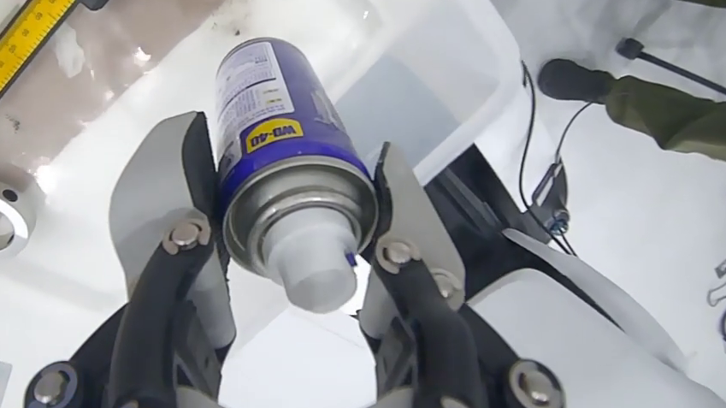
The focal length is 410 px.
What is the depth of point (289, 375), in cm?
40.6
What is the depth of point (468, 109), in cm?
15.5
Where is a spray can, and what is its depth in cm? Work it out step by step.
Location: (297, 191)
Endpoints: (220, 177), (367, 172)
Apparent size = sqrt((367 - 220)^2 + (177 - 172)^2) = 147 px
True size: about 4.0 cm
Depth = focal length * true size / apparent size = 410 * 4.0 / 147 = 11.2 cm
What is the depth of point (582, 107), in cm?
119.8
